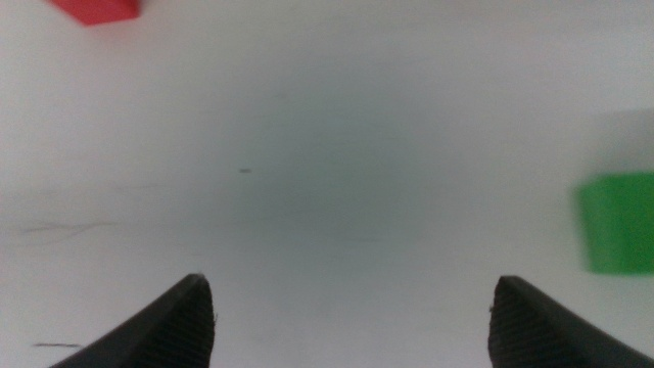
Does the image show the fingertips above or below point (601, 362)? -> In the image, the fingertips are above point (601, 362).
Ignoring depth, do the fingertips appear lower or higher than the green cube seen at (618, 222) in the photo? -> The fingertips are lower in the photo.
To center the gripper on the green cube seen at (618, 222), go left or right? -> right
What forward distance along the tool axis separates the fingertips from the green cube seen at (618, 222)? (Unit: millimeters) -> It's 105 mm.
